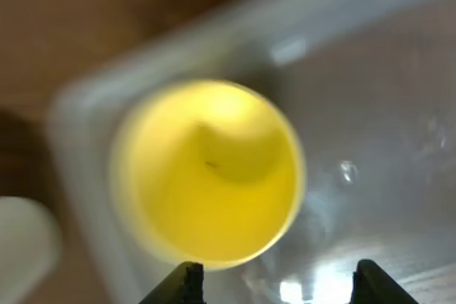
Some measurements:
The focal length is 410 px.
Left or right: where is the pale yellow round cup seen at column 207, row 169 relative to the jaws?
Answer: left
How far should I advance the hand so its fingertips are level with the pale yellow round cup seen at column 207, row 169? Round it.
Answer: 5 inches
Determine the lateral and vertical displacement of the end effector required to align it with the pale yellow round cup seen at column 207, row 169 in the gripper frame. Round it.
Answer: left by 1 inch and down by 2 inches
